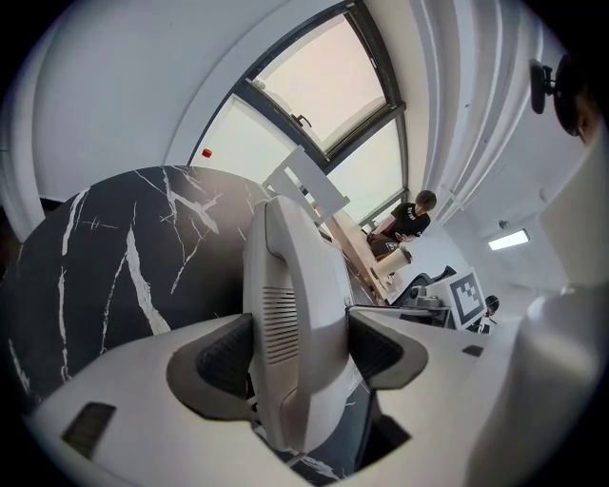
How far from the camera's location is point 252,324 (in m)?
0.100

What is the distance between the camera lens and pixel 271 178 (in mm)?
664

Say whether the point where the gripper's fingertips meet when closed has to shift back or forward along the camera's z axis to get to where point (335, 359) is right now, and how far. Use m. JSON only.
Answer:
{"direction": "back", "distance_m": 0.025}

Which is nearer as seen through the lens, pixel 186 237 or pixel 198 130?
pixel 186 237

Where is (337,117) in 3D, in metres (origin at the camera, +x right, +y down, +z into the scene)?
(0.261, -0.934, 0.857)

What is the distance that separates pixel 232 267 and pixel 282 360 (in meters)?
0.112

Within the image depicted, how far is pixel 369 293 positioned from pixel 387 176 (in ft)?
5.927

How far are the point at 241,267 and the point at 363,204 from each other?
219.6 cm

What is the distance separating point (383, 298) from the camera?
53.4cm

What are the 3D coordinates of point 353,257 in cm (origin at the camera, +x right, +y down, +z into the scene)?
(22.3, 6.5, 60.4)

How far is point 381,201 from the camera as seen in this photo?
7.066ft

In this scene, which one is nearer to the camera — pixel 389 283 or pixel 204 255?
pixel 204 255

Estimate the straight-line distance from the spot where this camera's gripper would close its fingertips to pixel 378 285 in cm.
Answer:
57.7

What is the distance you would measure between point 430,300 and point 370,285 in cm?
44.2

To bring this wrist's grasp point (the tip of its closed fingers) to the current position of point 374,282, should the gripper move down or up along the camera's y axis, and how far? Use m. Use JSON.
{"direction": "down", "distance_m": 0.115}

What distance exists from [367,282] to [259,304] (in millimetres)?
565

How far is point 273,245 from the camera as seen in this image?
0.108m

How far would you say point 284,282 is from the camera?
0.111 metres

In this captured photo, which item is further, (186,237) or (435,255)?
(435,255)

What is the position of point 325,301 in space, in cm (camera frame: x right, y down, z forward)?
(1.6, 4.1, 9.4)

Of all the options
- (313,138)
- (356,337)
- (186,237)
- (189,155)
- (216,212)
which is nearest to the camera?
(356,337)

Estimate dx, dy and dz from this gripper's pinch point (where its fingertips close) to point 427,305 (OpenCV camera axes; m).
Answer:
(0.156, 0.030, 0.034)

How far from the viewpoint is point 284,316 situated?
0.104m

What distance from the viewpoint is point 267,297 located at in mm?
103

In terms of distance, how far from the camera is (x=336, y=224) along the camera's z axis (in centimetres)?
67.4

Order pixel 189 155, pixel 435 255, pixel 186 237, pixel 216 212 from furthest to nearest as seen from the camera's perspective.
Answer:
pixel 435 255, pixel 189 155, pixel 216 212, pixel 186 237

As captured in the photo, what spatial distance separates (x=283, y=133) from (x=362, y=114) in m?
0.680
